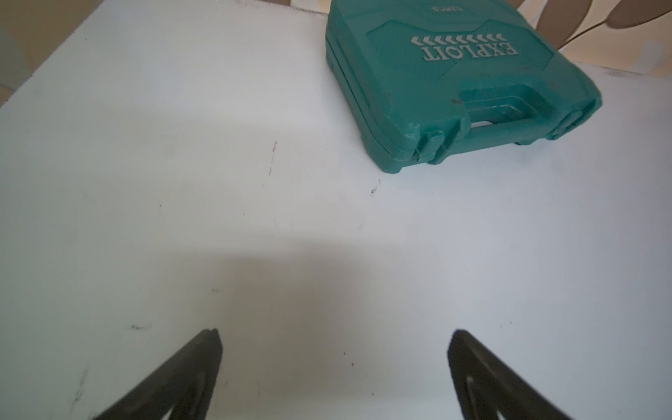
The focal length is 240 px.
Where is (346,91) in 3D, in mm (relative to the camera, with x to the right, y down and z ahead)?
(11, -109, 234)

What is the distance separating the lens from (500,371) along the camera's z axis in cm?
6.8

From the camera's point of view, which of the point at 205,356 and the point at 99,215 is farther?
the point at 99,215

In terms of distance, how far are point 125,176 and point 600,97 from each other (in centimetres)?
43.1

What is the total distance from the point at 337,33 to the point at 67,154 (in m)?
0.251

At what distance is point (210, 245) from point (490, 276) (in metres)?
0.214

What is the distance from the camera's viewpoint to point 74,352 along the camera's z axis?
13.2 cm

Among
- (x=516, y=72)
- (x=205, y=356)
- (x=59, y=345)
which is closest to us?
(x=205, y=356)

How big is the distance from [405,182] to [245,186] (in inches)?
5.51

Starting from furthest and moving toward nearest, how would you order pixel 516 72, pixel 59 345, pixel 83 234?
pixel 516 72 → pixel 83 234 → pixel 59 345

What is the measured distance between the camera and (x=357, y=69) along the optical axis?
0.681 feet

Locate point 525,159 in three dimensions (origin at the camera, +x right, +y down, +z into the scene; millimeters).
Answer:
(205, -50, 252)

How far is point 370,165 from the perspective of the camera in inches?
8.63

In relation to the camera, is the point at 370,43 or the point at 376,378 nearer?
the point at 376,378

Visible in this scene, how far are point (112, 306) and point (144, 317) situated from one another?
0.068 ft

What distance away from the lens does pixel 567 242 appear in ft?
0.690

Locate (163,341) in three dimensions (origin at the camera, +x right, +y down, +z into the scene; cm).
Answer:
(-10.2, 7.5, 14.0)

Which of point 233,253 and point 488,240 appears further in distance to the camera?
point 488,240

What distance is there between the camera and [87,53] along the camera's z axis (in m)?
0.236

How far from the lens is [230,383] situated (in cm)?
13.5

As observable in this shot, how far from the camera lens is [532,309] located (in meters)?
0.178

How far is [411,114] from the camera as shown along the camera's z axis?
0.578ft

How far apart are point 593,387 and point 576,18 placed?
1.535 ft
